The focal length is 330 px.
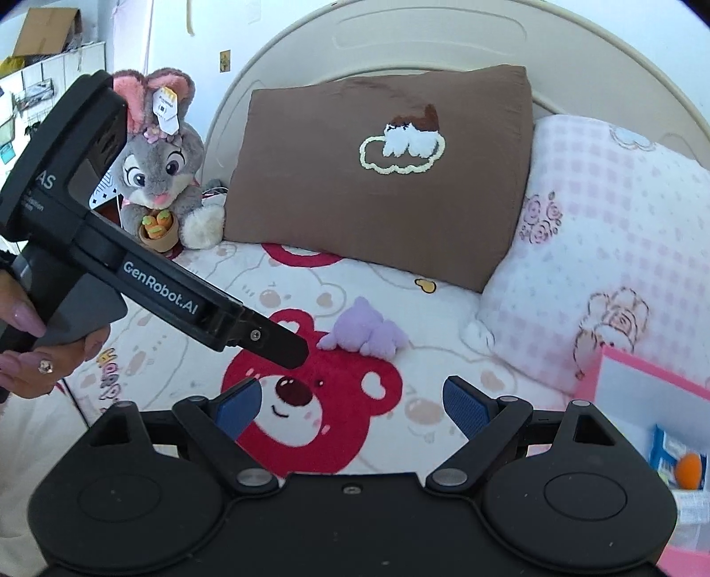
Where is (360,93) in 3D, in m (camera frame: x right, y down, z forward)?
(0.018, -0.393, 0.516)

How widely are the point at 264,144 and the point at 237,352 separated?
448 mm

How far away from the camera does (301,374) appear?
1.419 feet

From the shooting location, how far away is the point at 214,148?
1.006m

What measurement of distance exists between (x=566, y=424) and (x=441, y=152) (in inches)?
17.63

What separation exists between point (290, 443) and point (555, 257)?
1.331 feet

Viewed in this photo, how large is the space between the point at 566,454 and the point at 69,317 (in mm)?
194

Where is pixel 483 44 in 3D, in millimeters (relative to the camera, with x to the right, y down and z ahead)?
(220, -438, 385)

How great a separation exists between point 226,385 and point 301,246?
332 mm

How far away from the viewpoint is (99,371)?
428 millimetres

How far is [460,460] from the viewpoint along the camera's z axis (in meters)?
0.061

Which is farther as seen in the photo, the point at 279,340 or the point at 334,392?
the point at 334,392

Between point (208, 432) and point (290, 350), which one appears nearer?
point (208, 432)

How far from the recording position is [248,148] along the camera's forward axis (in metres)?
0.656

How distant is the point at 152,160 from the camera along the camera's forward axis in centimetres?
50.0

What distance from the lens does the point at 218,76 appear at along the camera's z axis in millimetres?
918

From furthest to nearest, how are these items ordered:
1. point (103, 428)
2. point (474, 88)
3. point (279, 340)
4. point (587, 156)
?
point (474, 88)
point (587, 156)
point (279, 340)
point (103, 428)

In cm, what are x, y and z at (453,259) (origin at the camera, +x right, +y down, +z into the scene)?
(16.3, -7.7, 50.6)

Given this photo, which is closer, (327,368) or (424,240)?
(327,368)

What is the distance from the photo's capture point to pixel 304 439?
14.22 inches

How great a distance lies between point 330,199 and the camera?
1.847ft

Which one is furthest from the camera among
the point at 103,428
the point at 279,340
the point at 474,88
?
the point at 474,88

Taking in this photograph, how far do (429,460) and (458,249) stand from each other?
31.6 cm
